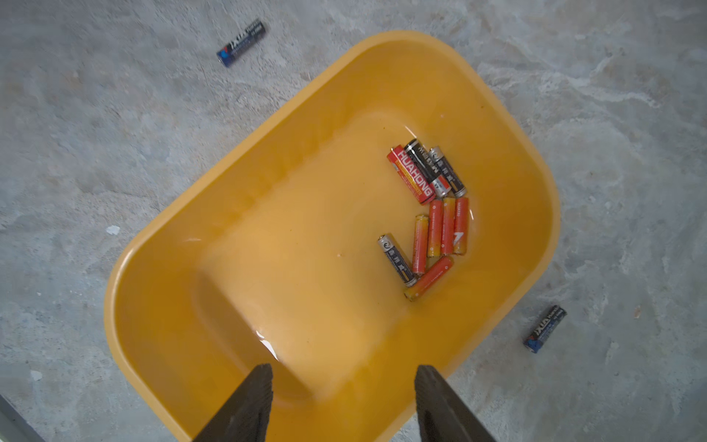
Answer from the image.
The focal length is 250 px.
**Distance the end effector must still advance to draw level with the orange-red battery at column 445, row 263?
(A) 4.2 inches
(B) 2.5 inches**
A

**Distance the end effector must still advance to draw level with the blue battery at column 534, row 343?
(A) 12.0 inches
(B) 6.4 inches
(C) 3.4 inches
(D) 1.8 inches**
C

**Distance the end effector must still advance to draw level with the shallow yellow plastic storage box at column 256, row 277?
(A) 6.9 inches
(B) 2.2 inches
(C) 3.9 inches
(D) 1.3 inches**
C

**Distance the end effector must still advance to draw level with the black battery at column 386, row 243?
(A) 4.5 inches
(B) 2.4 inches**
A

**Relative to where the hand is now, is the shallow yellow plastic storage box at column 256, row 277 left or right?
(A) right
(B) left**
B

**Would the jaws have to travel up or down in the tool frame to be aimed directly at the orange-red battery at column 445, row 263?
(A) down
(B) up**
A

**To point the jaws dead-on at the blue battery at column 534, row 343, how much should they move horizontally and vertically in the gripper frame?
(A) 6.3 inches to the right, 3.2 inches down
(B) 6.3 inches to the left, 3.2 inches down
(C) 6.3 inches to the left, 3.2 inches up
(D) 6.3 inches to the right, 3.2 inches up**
A

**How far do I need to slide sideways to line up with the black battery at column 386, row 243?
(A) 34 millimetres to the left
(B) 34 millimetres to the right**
B

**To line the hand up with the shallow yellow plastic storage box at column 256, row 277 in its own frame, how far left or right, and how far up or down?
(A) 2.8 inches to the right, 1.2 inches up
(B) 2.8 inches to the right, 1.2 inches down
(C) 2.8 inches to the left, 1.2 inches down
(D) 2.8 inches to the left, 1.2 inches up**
C

